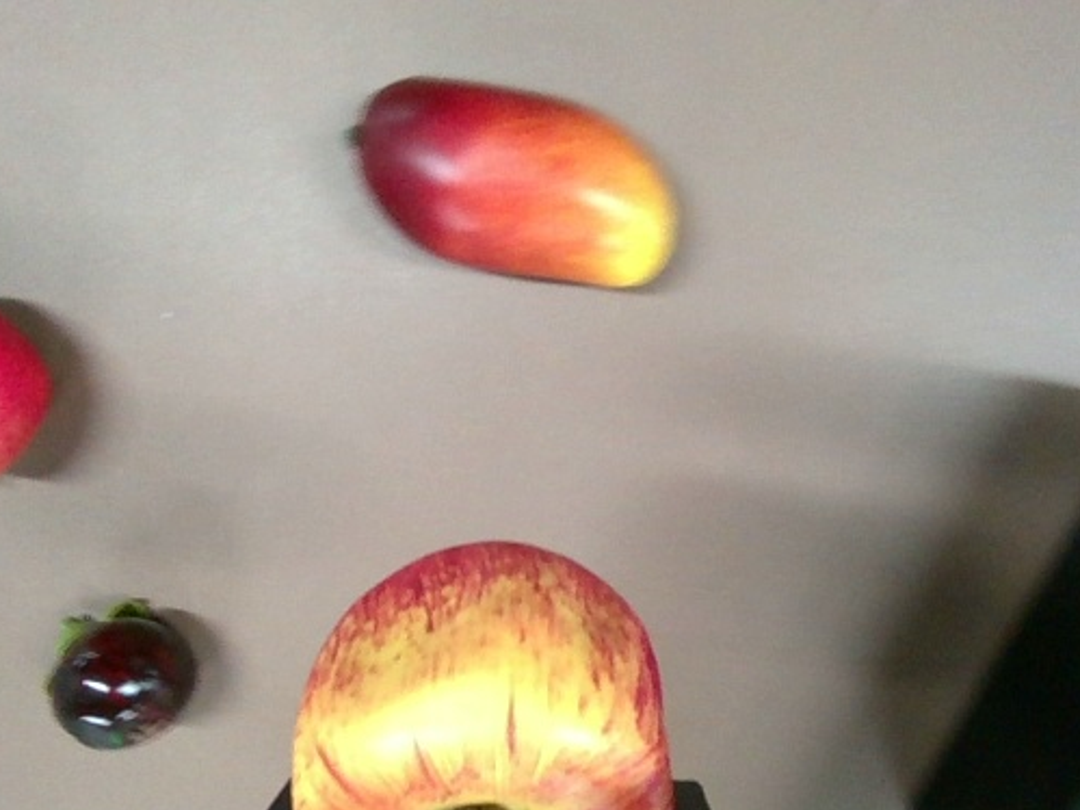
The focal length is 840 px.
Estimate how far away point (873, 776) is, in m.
0.40
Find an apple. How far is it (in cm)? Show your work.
Location: (483, 778)
Endpoints: (293, 773), (669, 773)
Size in pixels = 669 − 293 = 376 px
Actual size ≈ 6.0 cm
Distance = focal length × actual size / size in pixels = 840 × 6.0 / 376 = 13.4 cm
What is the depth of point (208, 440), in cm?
37.8
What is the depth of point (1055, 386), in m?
0.35
